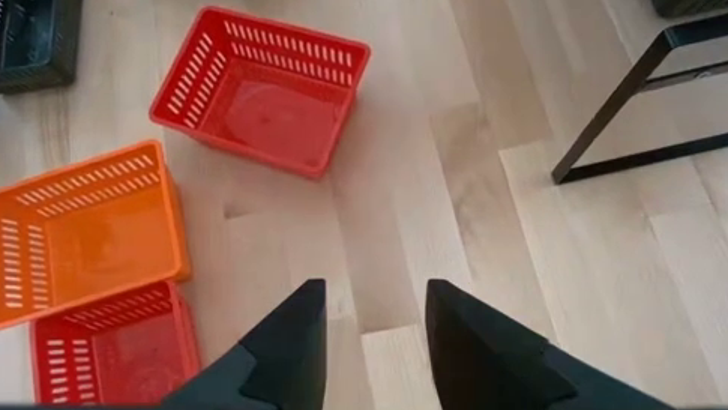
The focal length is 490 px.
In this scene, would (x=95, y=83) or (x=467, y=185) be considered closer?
(x=467, y=185)

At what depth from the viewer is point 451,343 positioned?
0.087 metres

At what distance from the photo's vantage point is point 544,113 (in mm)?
419

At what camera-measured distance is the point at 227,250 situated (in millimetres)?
399

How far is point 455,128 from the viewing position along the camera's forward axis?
42.0cm

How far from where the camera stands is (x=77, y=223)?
0.413m

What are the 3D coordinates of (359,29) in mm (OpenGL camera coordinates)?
(-5, 162, -453)

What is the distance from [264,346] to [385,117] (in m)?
0.370

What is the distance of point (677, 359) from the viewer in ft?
1.176

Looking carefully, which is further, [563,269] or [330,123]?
[330,123]

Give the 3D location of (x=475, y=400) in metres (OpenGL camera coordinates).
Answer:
(0.018, -0.031, -0.078)

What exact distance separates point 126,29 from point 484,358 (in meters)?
0.511

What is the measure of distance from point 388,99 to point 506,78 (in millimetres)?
103

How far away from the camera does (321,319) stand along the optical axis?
86 mm

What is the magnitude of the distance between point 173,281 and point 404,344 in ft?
0.587

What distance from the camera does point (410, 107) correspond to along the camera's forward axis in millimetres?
428

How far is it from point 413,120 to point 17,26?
425 mm

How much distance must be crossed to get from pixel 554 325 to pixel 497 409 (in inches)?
12.92

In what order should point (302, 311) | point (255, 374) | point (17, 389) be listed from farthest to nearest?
point (17, 389) > point (302, 311) > point (255, 374)

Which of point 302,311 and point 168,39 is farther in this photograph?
point 168,39

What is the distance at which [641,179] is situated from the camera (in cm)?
39.8

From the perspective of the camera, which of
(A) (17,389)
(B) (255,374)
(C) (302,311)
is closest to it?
(B) (255,374)

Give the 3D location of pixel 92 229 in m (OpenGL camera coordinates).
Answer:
(-0.240, -0.021, -0.411)
